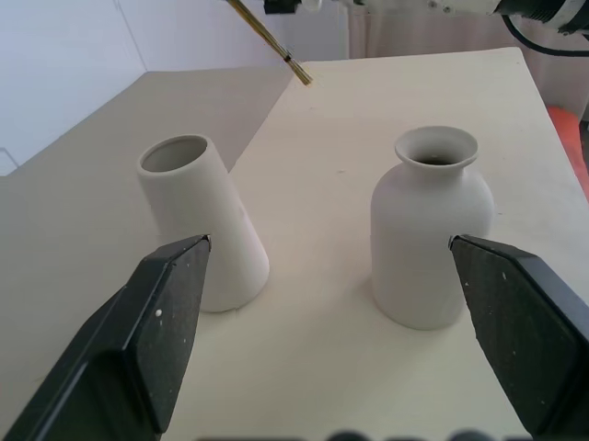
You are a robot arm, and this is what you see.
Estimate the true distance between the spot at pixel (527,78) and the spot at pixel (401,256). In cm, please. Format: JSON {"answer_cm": 50.0}
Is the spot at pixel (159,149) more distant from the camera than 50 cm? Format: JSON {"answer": false}
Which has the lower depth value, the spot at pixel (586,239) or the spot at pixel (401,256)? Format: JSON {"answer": "spot at pixel (401,256)"}
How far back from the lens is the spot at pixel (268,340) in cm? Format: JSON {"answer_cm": 28.9}
